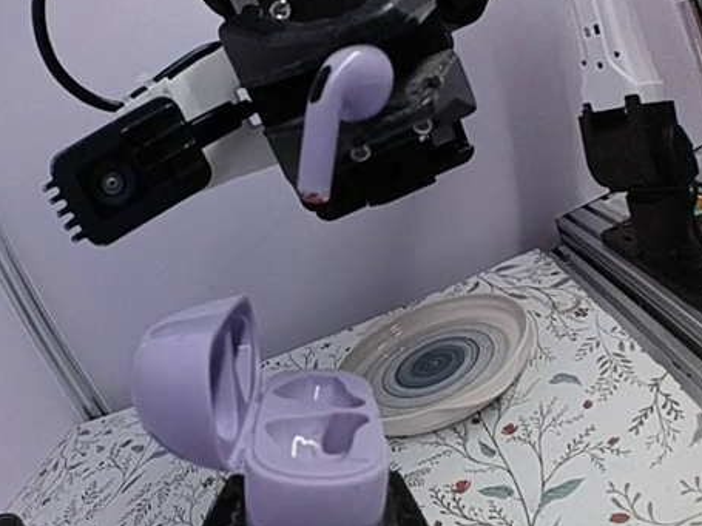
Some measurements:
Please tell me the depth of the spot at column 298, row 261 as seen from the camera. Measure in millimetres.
666 millimetres
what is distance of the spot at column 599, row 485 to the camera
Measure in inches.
10.3 inches
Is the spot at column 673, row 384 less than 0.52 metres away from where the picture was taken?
yes
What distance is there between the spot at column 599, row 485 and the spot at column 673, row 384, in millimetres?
92 millimetres
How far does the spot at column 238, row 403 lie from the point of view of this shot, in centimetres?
8.2 centimetres
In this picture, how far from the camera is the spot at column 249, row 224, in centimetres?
65.2 centimetres
